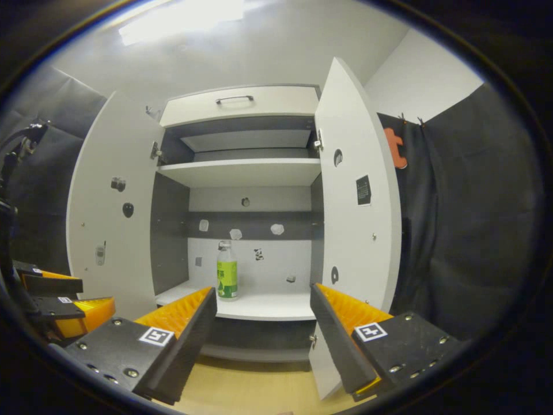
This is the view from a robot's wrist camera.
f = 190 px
How far into the scene is the bottle located at (227, 272), counting from the camera? 50.8cm
Less than 200cm from the camera: is that where the point at (401, 289) is? Yes or no? yes
Measure the point at (349, 138) to the bottle located at (227, 272), straight line. 50.1cm
Compare the depth of the point at (394, 217) and the point at (349, 138). Which is farther? the point at (349, 138)
distance the point at (136, 94) and the point at (190, 222) 163.1cm
Need depth of the point at (136, 94) from the camera. 104.0cm
Camera-to-point at (190, 222) range? 71.8cm
camera to the point at (136, 295) distance pls 30.7cm
